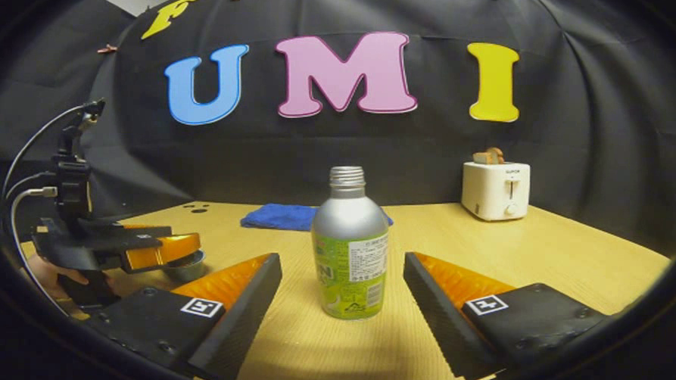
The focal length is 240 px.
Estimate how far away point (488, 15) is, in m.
0.507
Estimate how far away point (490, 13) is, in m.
0.504
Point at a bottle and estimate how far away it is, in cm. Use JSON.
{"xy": [350, 230], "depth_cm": 17.6}
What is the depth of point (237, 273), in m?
0.117
